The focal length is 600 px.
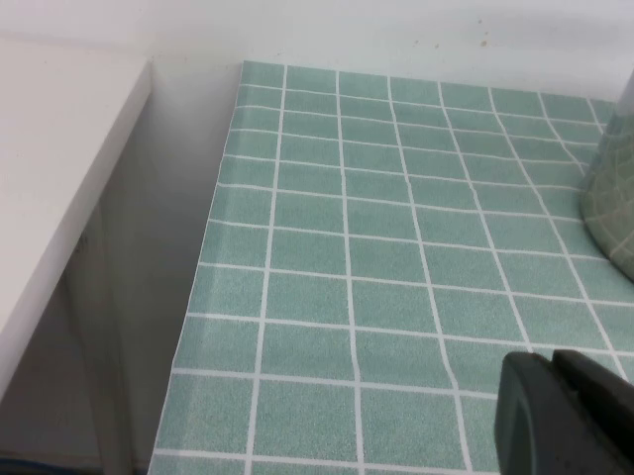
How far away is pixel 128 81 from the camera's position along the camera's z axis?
0.544m

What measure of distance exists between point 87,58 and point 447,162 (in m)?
0.346

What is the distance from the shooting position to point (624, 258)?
39.2 cm

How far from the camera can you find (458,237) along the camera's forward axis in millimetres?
411

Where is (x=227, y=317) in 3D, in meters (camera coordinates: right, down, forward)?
(-0.047, 0.040, 0.331)

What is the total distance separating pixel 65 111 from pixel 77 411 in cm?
54.3

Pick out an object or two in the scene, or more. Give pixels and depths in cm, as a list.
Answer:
- white shelf (58, 179): 42.6 cm

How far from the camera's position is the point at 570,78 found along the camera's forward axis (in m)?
0.601

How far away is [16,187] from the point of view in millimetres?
414

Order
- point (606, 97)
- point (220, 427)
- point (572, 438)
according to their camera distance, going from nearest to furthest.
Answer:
point (572, 438) → point (220, 427) → point (606, 97)

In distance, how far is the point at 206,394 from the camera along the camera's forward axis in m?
0.290

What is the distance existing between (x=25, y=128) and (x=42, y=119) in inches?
0.68

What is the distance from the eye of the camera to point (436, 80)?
600 millimetres

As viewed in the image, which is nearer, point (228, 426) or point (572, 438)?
point (572, 438)

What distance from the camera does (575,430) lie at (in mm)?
82

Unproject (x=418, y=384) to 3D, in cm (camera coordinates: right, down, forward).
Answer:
(5.4, 7.2, 30.8)

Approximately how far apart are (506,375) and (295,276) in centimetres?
25.8

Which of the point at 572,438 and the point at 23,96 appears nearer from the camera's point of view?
the point at 572,438
